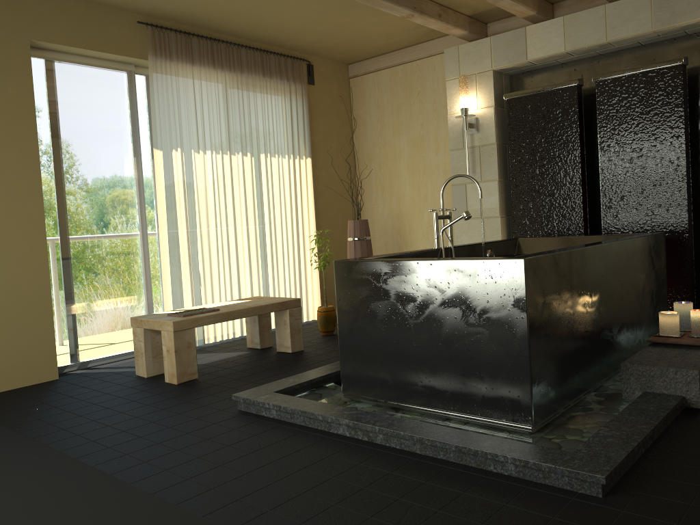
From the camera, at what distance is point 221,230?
204 inches

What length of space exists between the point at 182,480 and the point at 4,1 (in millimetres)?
3422

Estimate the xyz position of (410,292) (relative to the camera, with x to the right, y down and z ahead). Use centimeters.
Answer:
(29, 19, 286)

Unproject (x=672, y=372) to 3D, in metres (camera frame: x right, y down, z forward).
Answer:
(1.44, 0.53, 2.71)

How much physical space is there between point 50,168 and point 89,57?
2.99ft

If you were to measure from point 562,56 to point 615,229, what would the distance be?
143cm

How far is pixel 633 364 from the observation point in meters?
2.83

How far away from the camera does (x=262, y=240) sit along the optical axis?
5.54 meters

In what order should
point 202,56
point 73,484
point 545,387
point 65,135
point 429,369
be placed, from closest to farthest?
point 73,484 < point 545,387 < point 429,369 < point 65,135 < point 202,56

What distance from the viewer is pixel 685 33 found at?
436 cm

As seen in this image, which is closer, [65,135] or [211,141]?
[65,135]

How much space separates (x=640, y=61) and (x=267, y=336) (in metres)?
3.57

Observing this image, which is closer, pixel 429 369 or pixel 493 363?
pixel 493 363

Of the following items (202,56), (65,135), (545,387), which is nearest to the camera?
(545,387)

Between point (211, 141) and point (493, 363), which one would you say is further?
point (211, 141)

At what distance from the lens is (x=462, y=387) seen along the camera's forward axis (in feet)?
8.89

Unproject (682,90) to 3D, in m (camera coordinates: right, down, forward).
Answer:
(2.29, -1.12, 4.18)

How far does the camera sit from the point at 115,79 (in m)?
4.71

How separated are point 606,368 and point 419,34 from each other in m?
3.69

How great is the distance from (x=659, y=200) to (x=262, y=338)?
3.11 metres

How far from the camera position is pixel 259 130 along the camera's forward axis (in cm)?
553

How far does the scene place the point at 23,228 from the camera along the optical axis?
4028 mm

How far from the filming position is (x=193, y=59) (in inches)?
197
